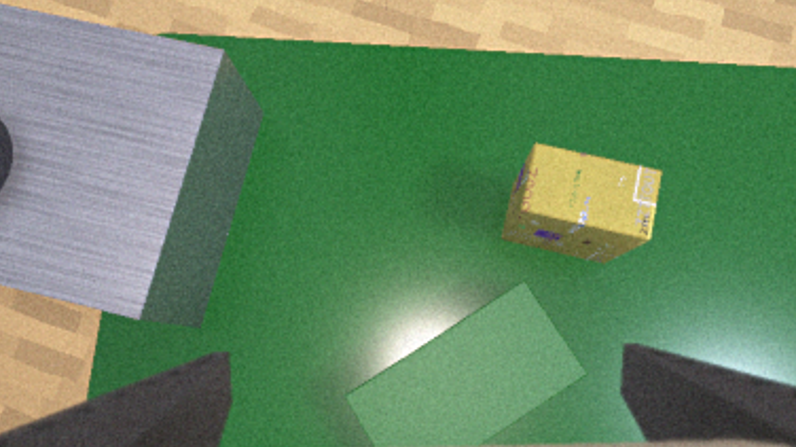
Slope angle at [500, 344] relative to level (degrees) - 0 deg
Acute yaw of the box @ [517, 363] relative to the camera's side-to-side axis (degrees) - 32 deg
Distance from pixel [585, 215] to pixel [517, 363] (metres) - 0.073 metres
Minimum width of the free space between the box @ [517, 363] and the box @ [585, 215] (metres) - 0.023 metres
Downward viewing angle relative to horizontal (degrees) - 78 deg
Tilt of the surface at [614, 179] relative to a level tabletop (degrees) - 0 deg
